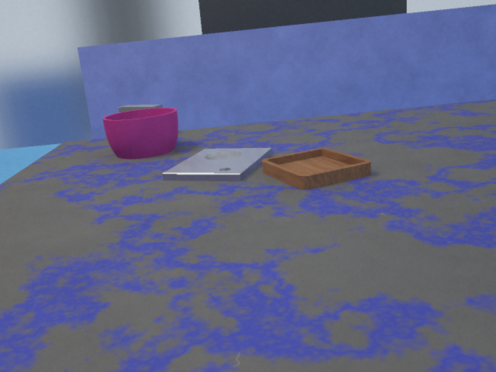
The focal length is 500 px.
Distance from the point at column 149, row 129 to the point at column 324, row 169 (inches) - 9.7 inches
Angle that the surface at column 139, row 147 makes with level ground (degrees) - 73°
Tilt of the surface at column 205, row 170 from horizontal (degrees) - 2°
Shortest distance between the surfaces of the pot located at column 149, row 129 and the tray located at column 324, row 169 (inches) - 6.9 inches
